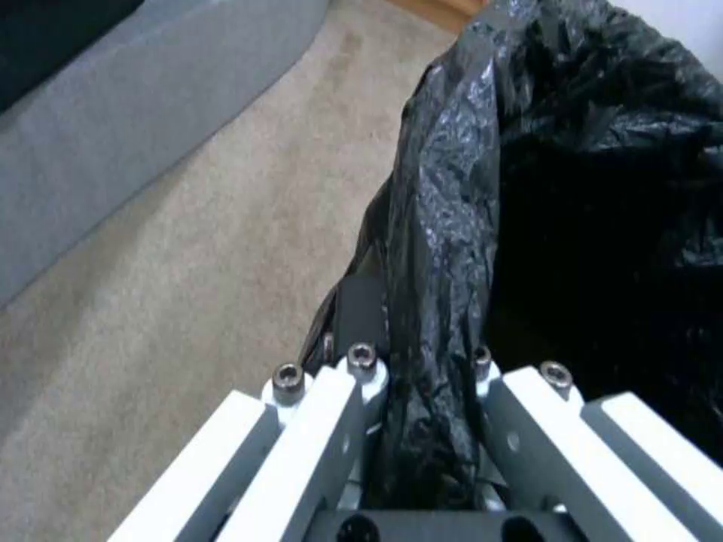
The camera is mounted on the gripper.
**Question:** Which of these is closer to the viewer: pixel (x=236, y=130) or the black liner at pixel (x=557, y=188)? Answer in JSON.
**Answer:** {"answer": "black liner at pixel (x=557, y=188)"}

**Question:** What distance separates pixel (x=376, y=141) from the camera? [millimetres] Answer in JSON.
**Answer:** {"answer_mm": 751}

**Question:** What's nearer the camera in this picture, pixel (x=422, y=330) or pixel (x=459, y=151)? Answer in JSON.
**Answer:** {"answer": "pixel (x=422, y=330)"}

**Question:** Kindly provide the distance between the black liner at pixel (x=557, y=188) and pixel (x=459, y=151). [millimetres] Answer in JSON.
**Answer:** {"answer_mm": 101}

